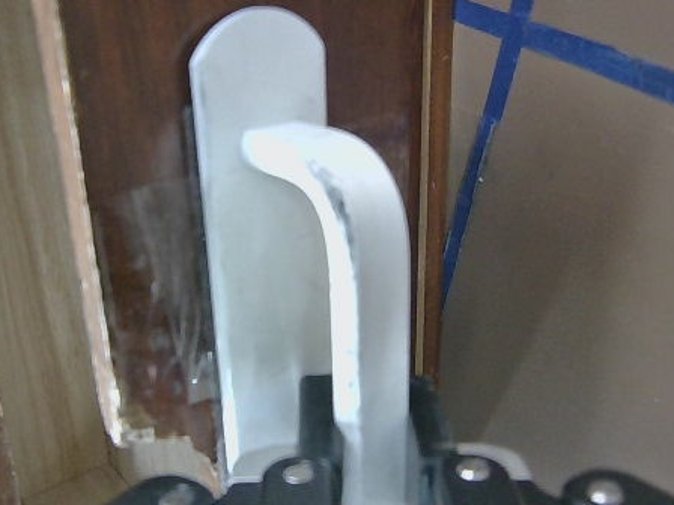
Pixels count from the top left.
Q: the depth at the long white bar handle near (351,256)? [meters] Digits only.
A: 0.119
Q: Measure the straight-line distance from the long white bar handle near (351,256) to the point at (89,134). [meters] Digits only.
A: 0.049
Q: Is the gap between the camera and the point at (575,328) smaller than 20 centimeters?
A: No
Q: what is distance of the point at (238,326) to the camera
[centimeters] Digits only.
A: 14.2
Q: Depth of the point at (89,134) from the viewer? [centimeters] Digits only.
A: 11.7
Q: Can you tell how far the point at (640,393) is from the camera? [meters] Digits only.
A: 0.265
